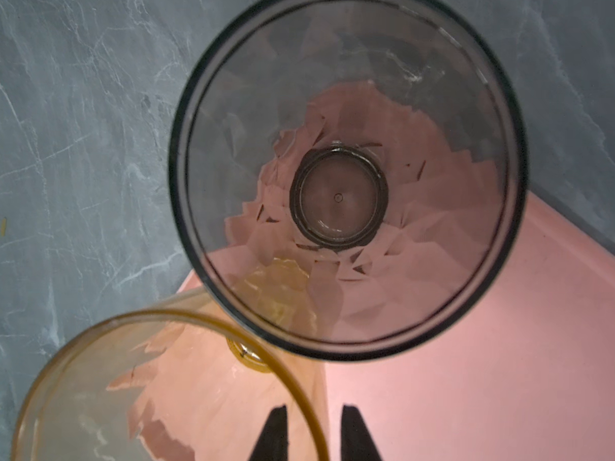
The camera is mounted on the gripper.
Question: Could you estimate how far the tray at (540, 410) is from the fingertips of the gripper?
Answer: It measures 200 mm.

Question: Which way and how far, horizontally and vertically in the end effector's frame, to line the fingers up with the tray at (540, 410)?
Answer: The gripper should go 148 mm right and 103 mm down.

